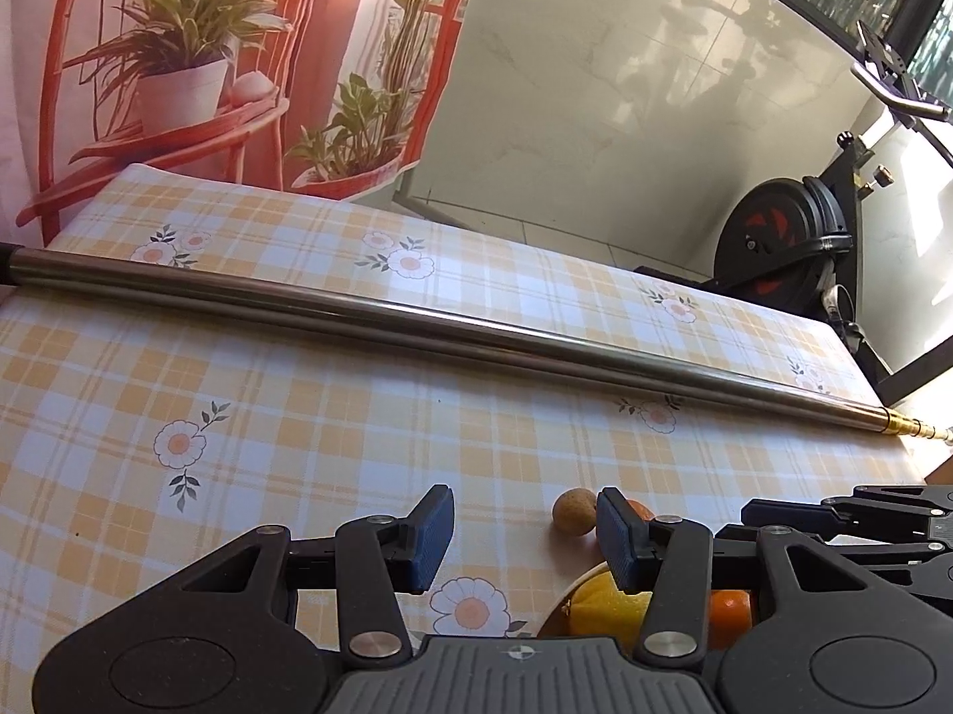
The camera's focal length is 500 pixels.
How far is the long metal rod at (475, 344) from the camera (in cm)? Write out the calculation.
True size ≈ 2.8 cm
Edge pixels: (473, 360), (480, 319)
Size in pixels = √((480 - 473)² + (360 - 319)²) = 42 px
Depth = focal length · true size / size in pixels = 500 · 2.8 / 42 = 33.3 cm
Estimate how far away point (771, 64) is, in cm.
113.2
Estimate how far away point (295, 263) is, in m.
0.345
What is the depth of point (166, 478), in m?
0.206
